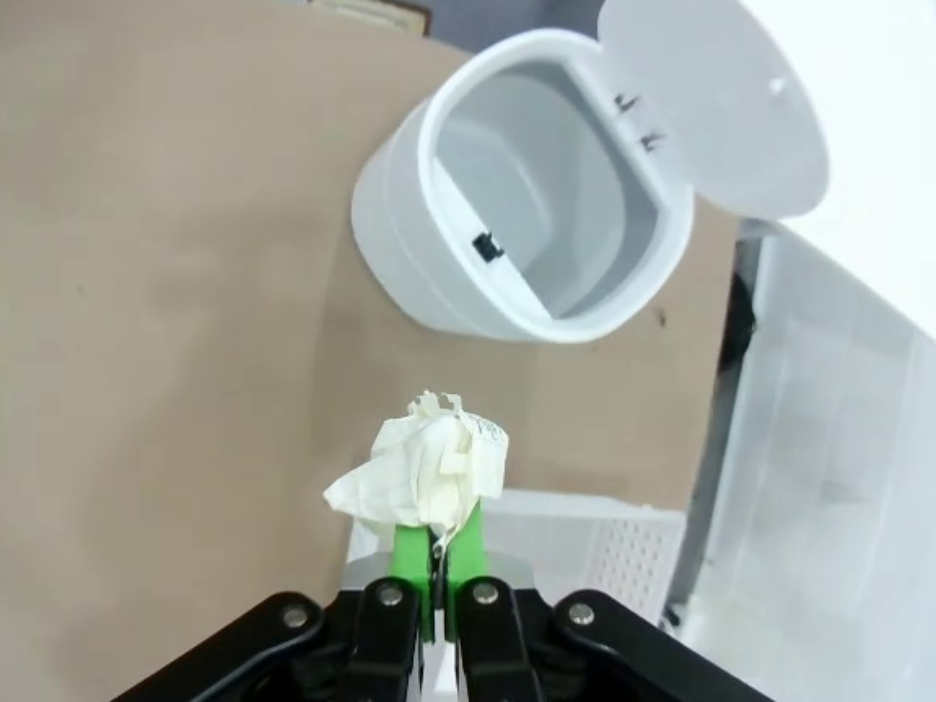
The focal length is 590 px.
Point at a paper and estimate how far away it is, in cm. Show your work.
Pixel: (440, 456)
Opposite edges: (387, 522), (477, 417)
Size in pixels = sqrt((477 - 387)**2 + (522 - 417)**2) = 138 px
Actual size ~ 2.9 cm
Depth = focal length * actual size / size in pixels = 590 * 2.9 / 138 = 12.4 cm
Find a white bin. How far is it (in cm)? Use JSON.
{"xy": [523, 209], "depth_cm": 38.5}
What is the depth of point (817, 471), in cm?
127.3
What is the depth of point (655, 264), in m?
0.269
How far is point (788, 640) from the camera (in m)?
1.237
